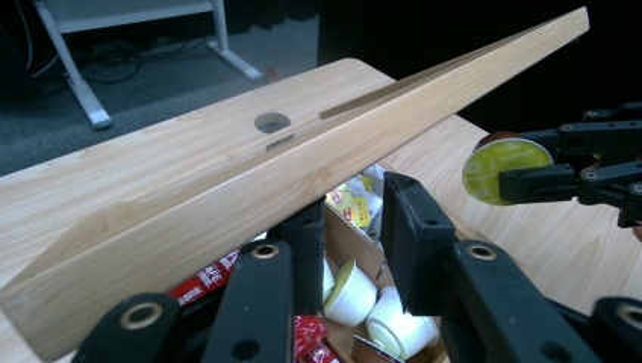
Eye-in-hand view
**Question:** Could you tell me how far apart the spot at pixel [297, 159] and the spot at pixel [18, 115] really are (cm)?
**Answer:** That's roughly 182.5 centimetres.

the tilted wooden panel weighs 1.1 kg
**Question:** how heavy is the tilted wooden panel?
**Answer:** 1.1 kg

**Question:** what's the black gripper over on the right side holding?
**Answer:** a small pod with a green top

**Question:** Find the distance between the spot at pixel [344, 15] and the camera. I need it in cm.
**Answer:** Its depth is about 134.6 centimetres.

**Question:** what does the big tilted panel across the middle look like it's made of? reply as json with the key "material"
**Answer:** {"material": "wood"}

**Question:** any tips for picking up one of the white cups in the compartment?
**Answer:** grip it gently around the sides so you don't crush it or pierce its lid.

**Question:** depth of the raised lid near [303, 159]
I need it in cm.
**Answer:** Looks like 8.3 centimetres.

